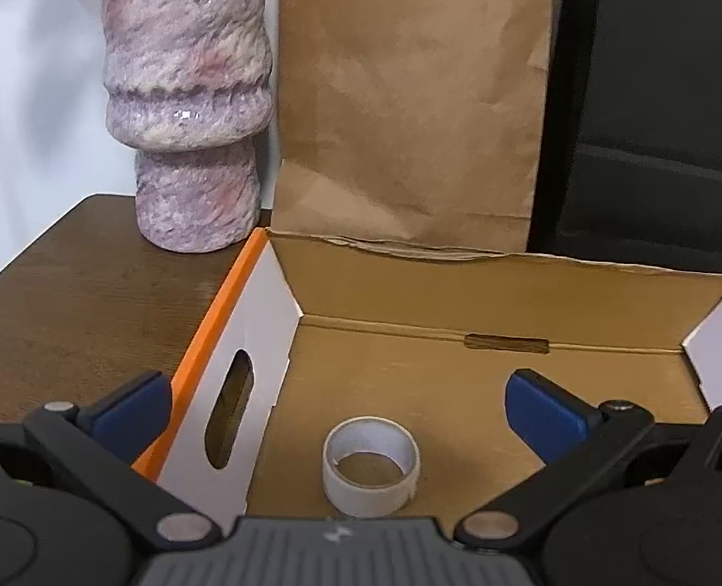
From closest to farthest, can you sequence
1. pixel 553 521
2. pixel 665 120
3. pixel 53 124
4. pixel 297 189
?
pixel 553 521 → pixel 665 120 → pixel 297 189 → pixel 53 124

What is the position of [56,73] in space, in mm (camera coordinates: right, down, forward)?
(-323, -227, 451)

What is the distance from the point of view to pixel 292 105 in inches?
15.51

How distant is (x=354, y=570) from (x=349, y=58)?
1.196ft

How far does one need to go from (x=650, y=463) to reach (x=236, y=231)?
0.378 meters

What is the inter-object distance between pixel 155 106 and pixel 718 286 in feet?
1.349

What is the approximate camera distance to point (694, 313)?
317 millimetres

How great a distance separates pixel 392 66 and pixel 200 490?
300 millimetres

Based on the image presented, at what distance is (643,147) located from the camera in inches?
12.07

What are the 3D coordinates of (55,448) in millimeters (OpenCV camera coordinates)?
(-51, 28, 75)

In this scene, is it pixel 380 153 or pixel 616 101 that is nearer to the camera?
pixel 616 101

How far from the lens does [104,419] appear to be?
0.100 meters

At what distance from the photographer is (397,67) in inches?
13.74

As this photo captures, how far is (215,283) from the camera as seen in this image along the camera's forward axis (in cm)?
38.4

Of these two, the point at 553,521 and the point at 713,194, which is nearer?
the point at 553,521

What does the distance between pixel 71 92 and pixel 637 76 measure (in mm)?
523

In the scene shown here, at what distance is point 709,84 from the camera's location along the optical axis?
0.893 ft

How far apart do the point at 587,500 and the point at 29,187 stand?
66.1 centimetres

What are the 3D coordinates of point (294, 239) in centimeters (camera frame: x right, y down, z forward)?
(-4.0, -3.2, 31.3)

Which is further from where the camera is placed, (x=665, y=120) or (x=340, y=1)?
(x=340, y=1)

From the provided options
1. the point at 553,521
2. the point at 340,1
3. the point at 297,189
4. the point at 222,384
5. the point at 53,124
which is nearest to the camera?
the point at 553,521

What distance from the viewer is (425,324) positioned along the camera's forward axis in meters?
0.342

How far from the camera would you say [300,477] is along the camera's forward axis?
0.827 feet
